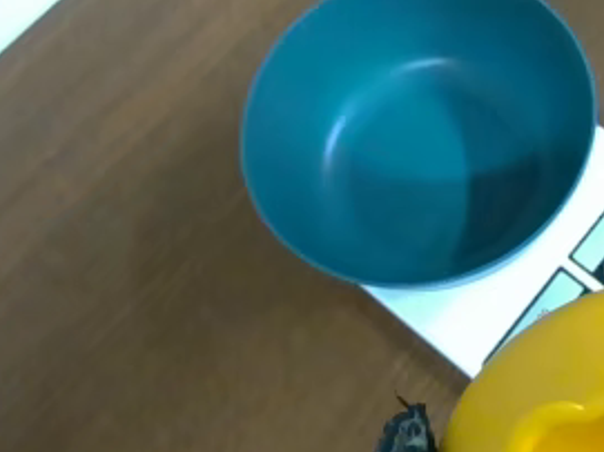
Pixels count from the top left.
**Question:** Can you measure the surface at (x=103, y=172) to the surface at (x=413, y=332) in centimeters? Format: JSON
**Answer:** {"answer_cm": 23.7}

**Question:** Could you estimate how far the surface at (x=335, y=239) is from the camera in centimeters? Format: JSON
**Answer:** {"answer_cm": 37.7}

**Question:** Where along the depth axis is the surface at (x=43, y=250), counting from the camera in centimeters? Format: JSON
**Answer:** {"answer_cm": 50.3}

